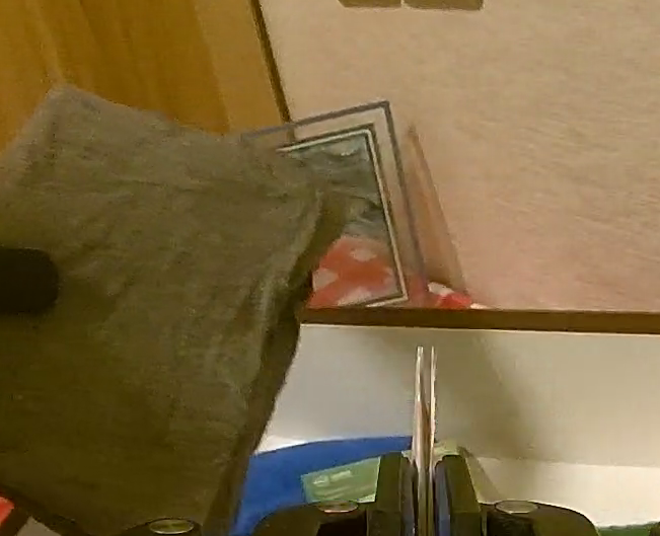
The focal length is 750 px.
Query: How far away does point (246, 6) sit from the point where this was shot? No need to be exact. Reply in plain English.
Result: The range from the camera to point (246, 6) is 70 cm.
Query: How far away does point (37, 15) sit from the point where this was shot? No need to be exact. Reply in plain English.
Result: The range from the camera to point (37, 15) is 59 cm.
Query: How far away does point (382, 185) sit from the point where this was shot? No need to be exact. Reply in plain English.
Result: The range from the camera to point (382, 185) is 58 cm.
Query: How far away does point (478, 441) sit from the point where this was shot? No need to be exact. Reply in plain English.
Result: The range from the camera to point (478, 441) is 45 cm.
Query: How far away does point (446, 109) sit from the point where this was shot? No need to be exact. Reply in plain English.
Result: The range from the camera to point (446, 109) is 55 cm.
